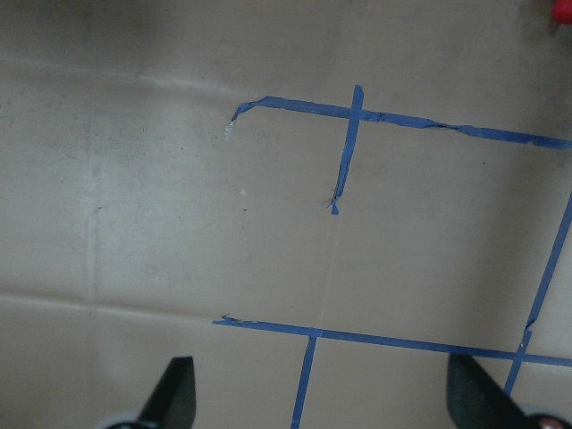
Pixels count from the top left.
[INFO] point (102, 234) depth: 0.432 m
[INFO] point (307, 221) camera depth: 0.429 m
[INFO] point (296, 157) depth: 0.411 m
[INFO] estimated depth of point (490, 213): 0.429 m
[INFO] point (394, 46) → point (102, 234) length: 0.344 m
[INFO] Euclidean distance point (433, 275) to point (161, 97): 0.333 m
